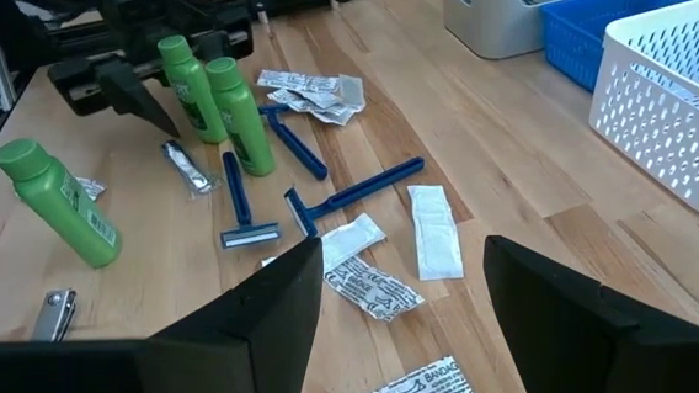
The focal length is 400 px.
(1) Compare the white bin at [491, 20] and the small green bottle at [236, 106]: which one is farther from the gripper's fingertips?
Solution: The white bin
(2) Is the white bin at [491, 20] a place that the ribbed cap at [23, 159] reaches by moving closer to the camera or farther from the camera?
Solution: Farther
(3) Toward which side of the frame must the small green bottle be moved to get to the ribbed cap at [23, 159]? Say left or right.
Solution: Left
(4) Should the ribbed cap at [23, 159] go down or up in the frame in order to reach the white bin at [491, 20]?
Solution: Up
